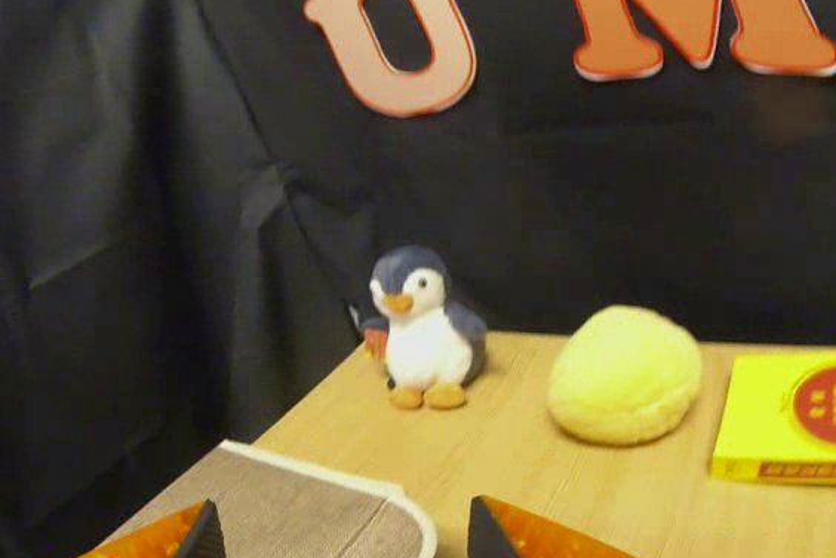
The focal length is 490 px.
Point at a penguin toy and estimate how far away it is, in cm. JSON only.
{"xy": [433, 343], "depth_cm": 62.5}
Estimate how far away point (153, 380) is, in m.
0.895
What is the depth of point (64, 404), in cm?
75.9
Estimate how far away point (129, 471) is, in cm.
83.8
